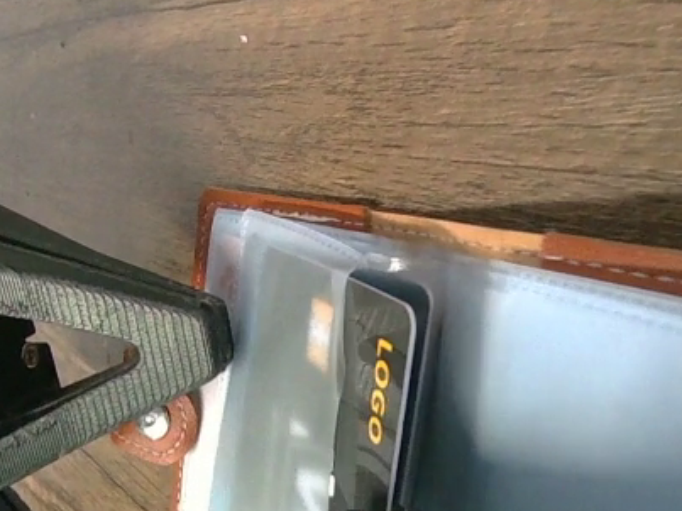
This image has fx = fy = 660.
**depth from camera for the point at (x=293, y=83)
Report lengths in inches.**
Estimated at 5.6 inches.

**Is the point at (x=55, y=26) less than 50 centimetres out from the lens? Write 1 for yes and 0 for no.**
1

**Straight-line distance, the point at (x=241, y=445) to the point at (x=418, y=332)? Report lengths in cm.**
My estimate is 6.2 centimetres.

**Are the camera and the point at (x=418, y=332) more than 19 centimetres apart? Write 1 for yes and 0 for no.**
0

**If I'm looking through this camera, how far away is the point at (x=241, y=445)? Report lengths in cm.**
The point at (x=241, y=445) sits about 13.9 centimetres away.

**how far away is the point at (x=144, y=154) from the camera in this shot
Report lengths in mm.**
Estimated at 189 millimetres.

